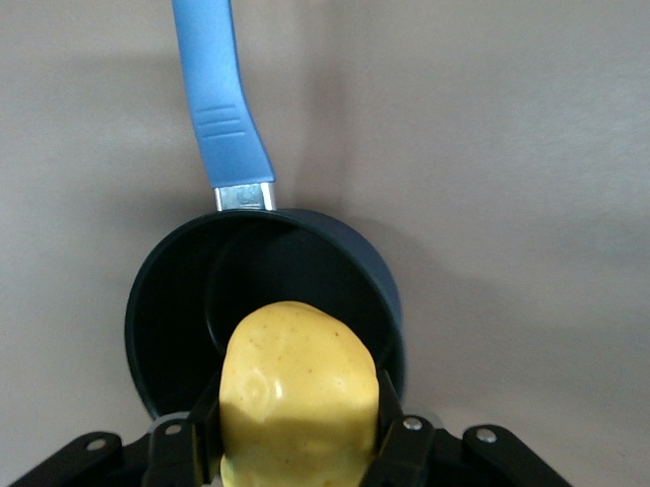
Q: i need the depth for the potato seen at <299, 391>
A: Approximately 0.12m.
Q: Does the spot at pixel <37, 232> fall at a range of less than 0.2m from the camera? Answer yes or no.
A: no
